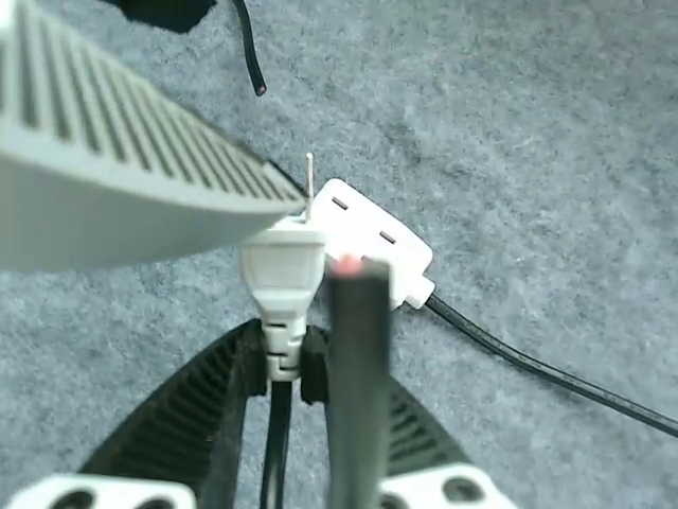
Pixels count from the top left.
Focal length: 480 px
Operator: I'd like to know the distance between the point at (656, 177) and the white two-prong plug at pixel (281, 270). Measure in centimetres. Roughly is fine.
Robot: Around 20 centimetres, point to point.
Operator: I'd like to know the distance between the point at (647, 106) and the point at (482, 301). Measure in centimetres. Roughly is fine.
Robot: Around 14 centimetres, point to point.
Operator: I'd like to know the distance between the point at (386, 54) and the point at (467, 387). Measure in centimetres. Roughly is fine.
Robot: Around 17 centimetres, point to point.
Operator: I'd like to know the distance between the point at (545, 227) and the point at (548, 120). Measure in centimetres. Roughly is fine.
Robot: Around 6 centimetres, point to point.
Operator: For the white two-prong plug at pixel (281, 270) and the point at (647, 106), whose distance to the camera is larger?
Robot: The point at (647, 106) lies farther out.
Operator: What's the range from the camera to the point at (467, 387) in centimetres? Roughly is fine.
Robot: The point at (467, 387) sits about 19 centimetres away.
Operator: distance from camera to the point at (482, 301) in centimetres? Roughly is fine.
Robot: I'd estimate 20 centimetres.
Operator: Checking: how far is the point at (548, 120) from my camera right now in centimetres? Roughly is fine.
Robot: The camera is 24 centimetres from the point at (548, 120).
